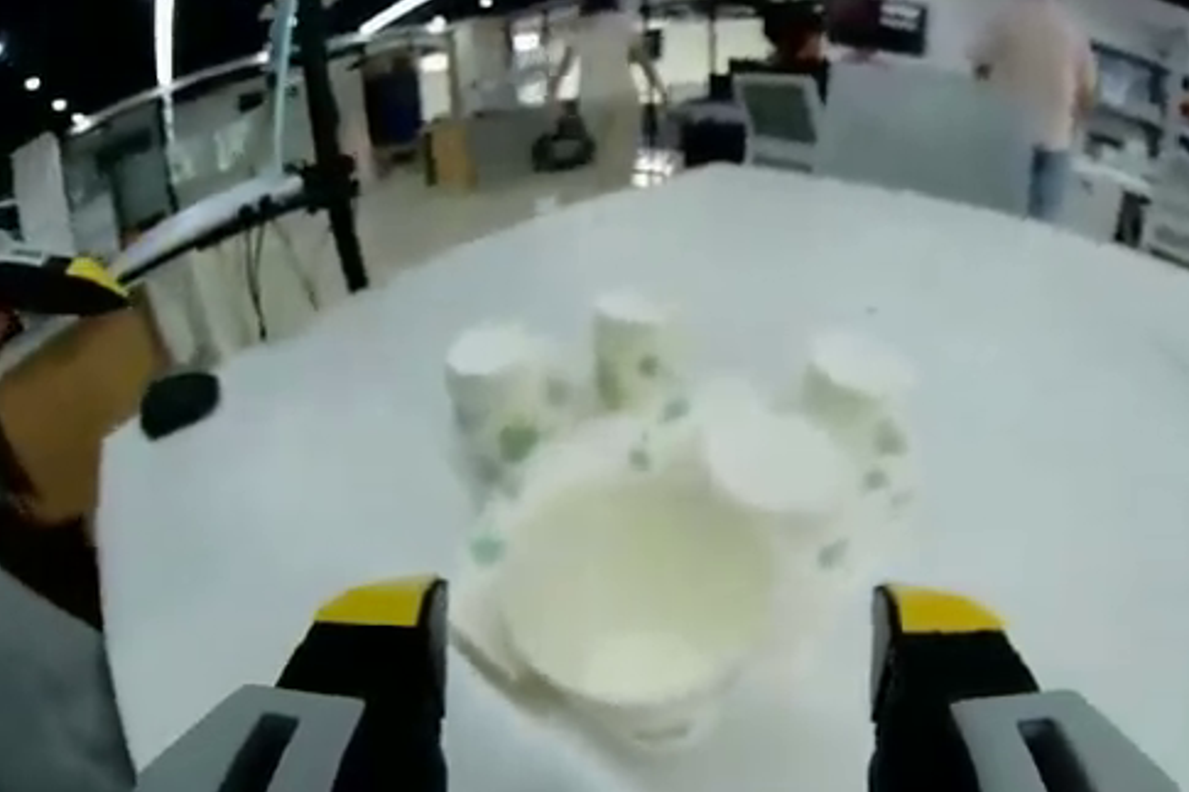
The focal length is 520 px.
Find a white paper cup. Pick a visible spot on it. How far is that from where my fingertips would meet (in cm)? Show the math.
Where the fingertips would meet: at (697, 570), depth ≈ 12.8 cm
White paper cup: at (641, 364), depth ≈ 24.8 cm
Forward = object depth - fingertip depth = 24.8 - 12.8 = 12.0 cm
Right of the fingertips ≈ -1.8 cm
Down from the fingertips ≈ -5.3 cm
Total distance = sqrt(forward^2 + right^2 + down^2) = sqrt(12.0^2 + (-1.8)^2 + (-5.3)^2) = 13.2 cm
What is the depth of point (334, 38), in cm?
436.6
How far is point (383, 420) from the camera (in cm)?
32.0
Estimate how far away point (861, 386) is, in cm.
19.2
